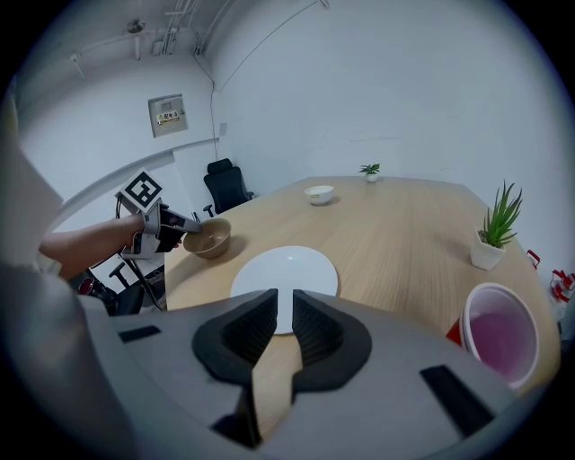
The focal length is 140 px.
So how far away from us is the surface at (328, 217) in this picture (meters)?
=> Approx. 0.354 m.
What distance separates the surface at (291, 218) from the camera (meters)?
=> Approx. 0.396 m.
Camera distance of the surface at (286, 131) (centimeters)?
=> Approx. 102.6 cm.
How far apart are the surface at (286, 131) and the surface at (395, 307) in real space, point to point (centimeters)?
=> Approx. 127.2 cm.
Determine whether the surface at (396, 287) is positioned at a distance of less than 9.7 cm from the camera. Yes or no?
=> No.
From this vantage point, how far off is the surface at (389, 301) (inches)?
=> Approx. 5.0 in.
